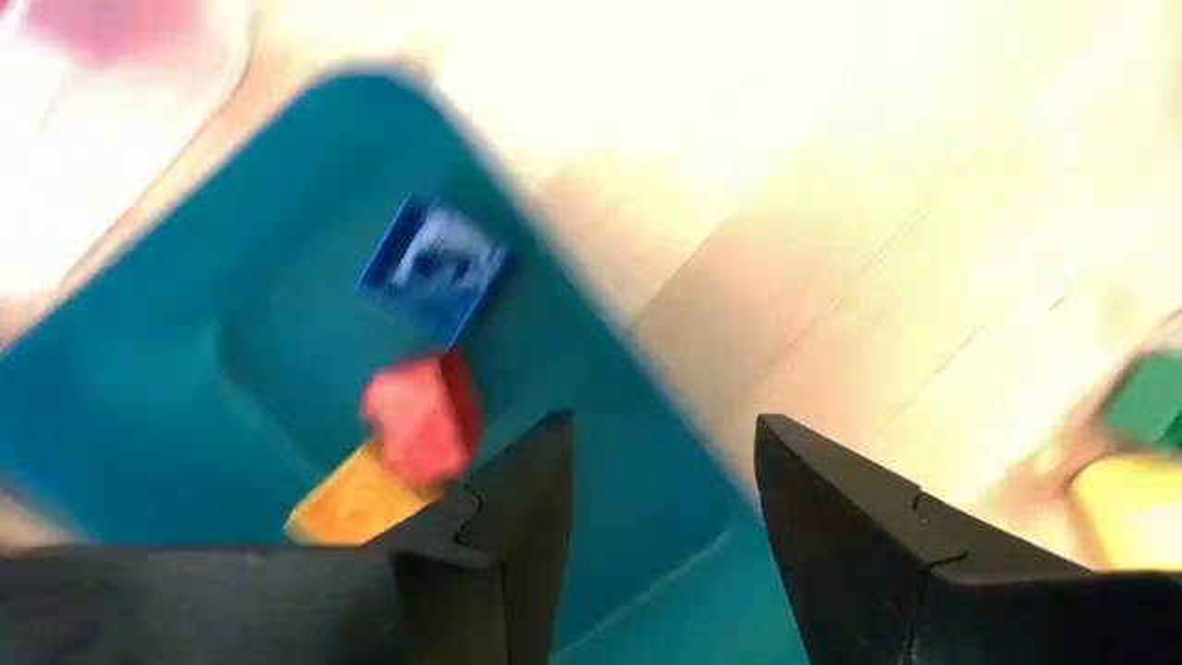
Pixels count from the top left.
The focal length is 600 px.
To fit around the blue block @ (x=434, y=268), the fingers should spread 0.032 meters.
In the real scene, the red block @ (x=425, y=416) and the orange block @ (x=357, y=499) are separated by 0.039 meters, point to point.
